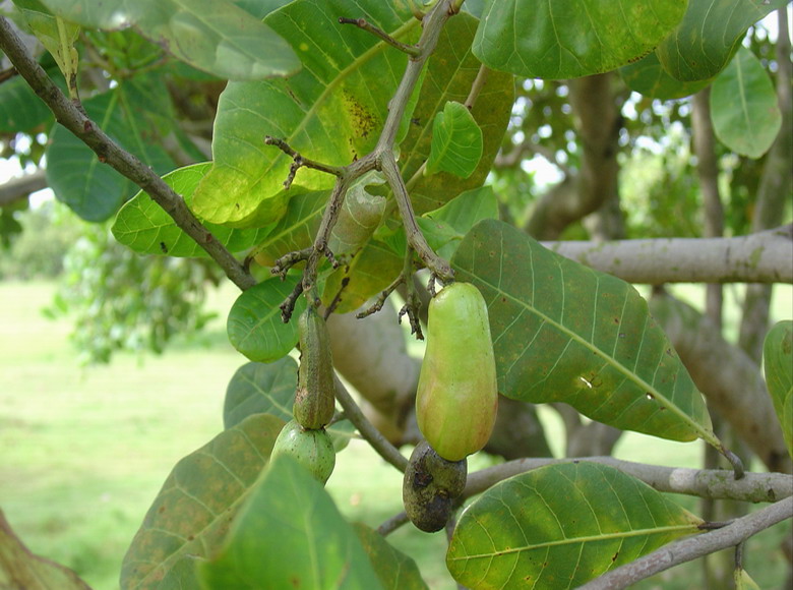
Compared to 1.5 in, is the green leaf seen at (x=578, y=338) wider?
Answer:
yes
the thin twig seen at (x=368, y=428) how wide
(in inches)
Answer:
0.3
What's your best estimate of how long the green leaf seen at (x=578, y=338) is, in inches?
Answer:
5.8
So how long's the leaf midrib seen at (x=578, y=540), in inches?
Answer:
4.3
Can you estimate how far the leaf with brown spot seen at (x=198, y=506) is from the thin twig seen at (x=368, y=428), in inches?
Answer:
3.5
